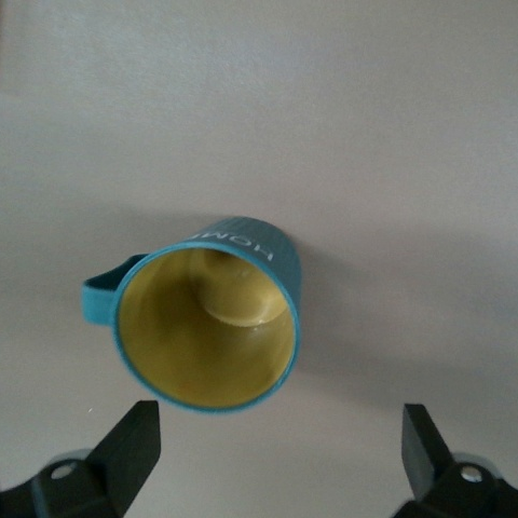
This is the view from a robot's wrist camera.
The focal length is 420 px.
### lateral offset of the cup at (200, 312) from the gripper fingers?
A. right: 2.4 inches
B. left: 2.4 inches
B.

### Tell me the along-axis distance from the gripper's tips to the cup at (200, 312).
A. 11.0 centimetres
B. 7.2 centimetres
A.

